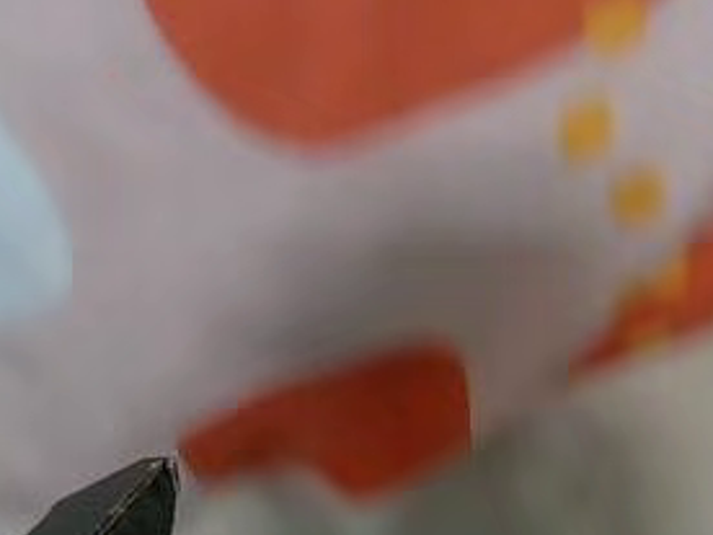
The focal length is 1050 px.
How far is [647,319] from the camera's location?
0.195 metres

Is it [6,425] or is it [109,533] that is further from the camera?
[6,425]

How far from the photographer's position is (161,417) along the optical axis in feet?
0.597

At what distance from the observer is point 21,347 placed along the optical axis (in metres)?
0.176

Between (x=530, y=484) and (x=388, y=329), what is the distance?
3.73 inches

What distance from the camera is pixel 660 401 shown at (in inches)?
10.01

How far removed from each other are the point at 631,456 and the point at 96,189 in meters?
0.150

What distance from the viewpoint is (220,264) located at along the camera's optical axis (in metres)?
0.168

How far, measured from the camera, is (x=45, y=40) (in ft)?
0.524

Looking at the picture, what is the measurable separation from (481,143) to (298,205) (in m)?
0.029

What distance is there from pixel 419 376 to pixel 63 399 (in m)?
0.062

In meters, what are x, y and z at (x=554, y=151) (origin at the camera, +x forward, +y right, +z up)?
(0.163, 0.031, 0.018)

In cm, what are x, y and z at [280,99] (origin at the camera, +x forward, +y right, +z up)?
(15.8, -1.1, 2.5)

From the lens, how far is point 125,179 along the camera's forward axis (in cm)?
16.5

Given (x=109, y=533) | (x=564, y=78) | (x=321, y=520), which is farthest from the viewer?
(x=321, y=520)

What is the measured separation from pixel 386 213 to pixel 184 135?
0.107ft

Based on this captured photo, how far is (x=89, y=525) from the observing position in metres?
0.091

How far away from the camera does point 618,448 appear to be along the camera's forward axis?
0.253 meters

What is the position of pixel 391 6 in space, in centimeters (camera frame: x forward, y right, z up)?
(15.4, 0.5, 3.7)

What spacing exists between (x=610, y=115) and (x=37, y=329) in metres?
0.098

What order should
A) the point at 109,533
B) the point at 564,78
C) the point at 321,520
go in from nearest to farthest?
the point at 109,533
the point at 564,78
the point at 321,520

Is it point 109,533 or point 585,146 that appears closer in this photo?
point 109,533
